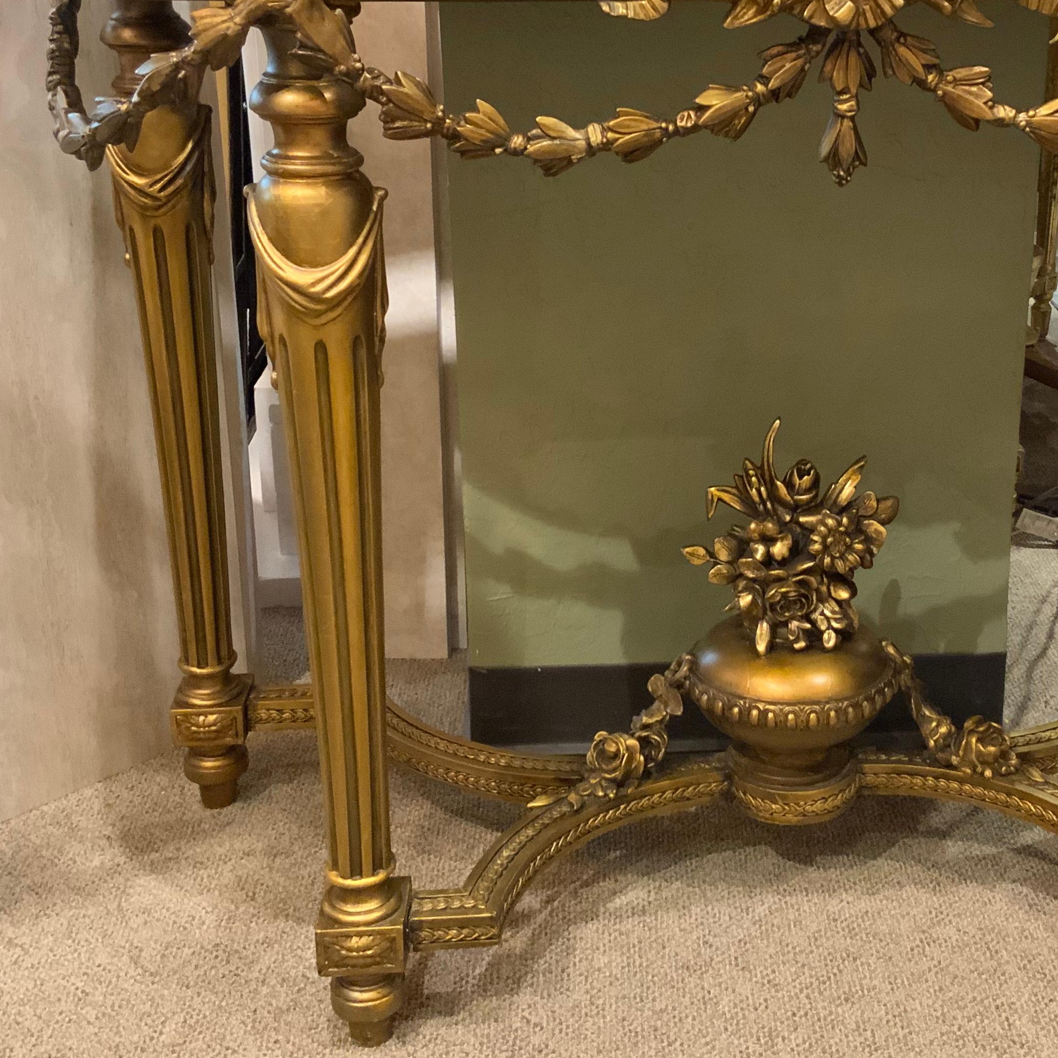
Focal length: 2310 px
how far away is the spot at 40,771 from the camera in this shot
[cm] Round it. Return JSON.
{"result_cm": 216}

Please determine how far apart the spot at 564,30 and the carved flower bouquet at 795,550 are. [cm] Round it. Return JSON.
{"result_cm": 50}

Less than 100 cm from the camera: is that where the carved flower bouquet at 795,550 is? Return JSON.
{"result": false}

